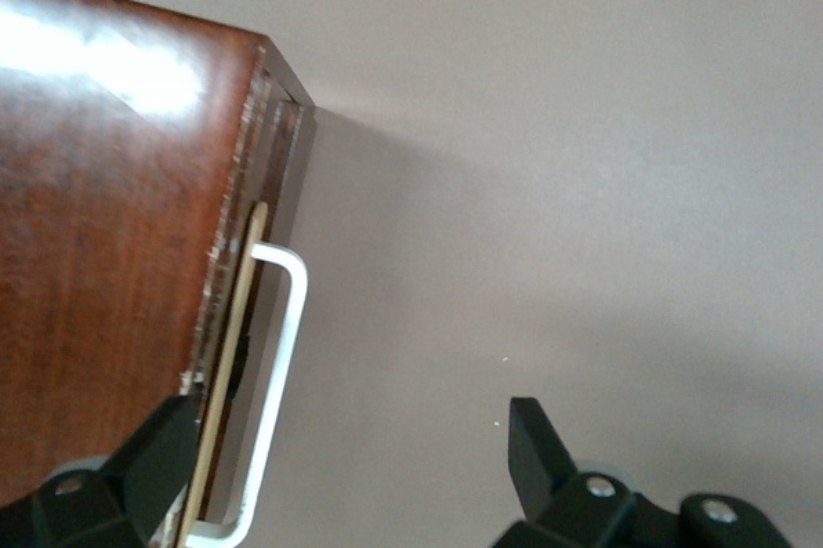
Where's the white handle relative to the claw, left or right? Tell me briefly. Answer: Left for the white handle.
How far in front of the end effector tip, along its axis, is the white handle? Use inches. Tell me briefly. Answer: Roughly 4.2 in ahead of the tips.
How far do you have to raise or lower the gripper, in its own frame, to point straight at the white handle? Use inches. Tell me briefly. Answer: A correction of 4.3 in down.
